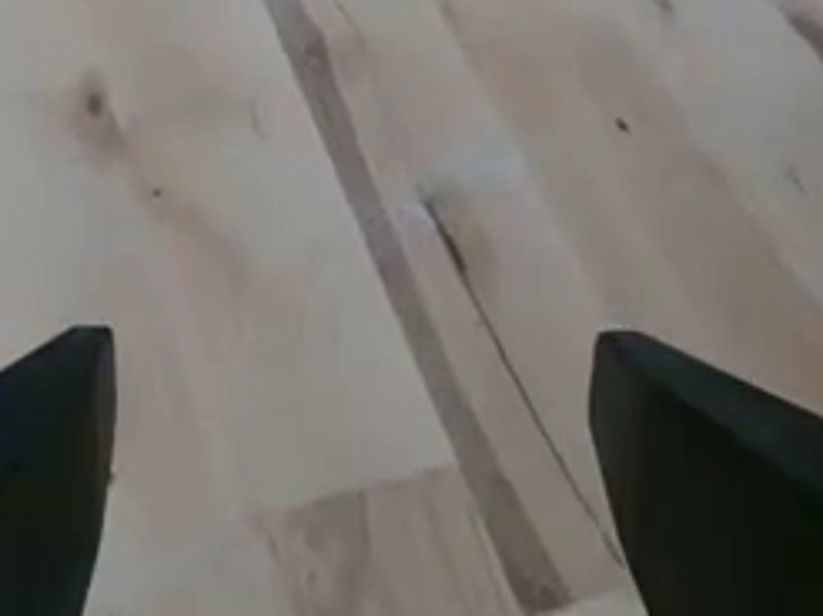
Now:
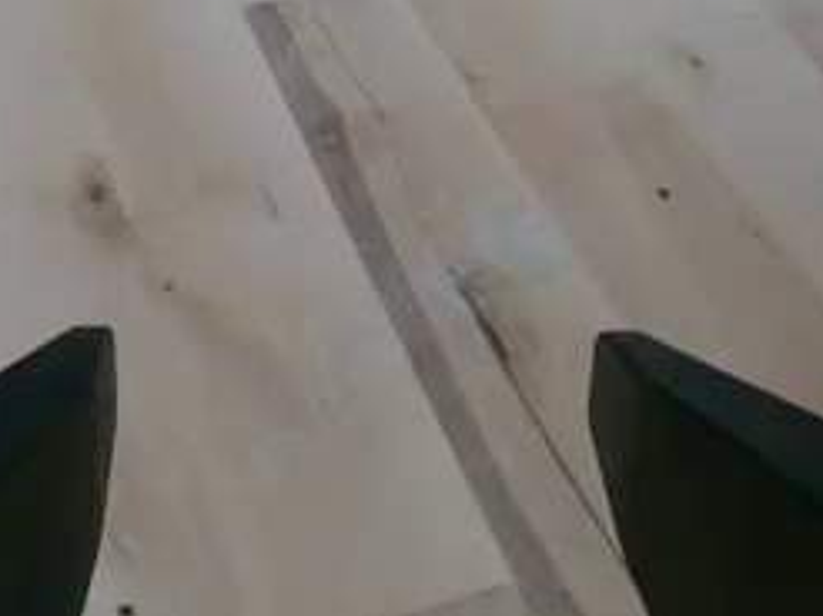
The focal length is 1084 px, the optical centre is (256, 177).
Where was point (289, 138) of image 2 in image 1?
[276, 61]
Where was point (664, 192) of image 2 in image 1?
[622, 125]
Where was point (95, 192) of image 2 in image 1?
[93, 104]
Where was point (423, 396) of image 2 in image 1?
[385, 300]
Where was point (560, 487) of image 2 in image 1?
[504, 383]
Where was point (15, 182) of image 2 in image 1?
[18, 93]
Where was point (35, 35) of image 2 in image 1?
out of view
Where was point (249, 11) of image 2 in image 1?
out of view
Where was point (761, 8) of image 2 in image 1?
out of view
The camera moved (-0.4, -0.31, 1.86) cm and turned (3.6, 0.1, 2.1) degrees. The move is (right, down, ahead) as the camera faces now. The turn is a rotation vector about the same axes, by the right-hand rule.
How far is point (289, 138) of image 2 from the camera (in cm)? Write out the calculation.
In image 1: (276, 61)
Lens distortion: small
Corrected for the turn = (276, 61) rotated by (-3.6, -0.1, -2.1) degrees = (271, 129)
Disparity in x = 271 - 289 = -18 px
Pixels from centre = 271 - 256 = 15 px
Depth = (focal length * move right - pixels from centre * move ahead) / disparity = (1084 * (-0.4) - 15 * 1.86) / (-18) = (-433.6 - 27.9) / (-18) = -461.5 / (-18) = 25.6 cm
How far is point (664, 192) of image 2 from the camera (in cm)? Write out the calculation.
In image 1: (622, 125)
Lens distortion: small
Corrected for the turn = (622, 125) rotated by (-3.6, -0.1, -2.1) degrees = (618, 180)
Disparity in x = 618 - 664 = -46 px
Pixels from centre = 618 - 256 = 362 px
Depth = (focal length * move right - pixels from centre * move ahead) / disparity = (1084 * (-0.4) - 362 * 1.86) / (-46) = (-433.6 - 673.32) / (-46) = -1106.92 / (-46) = 24.1 cm
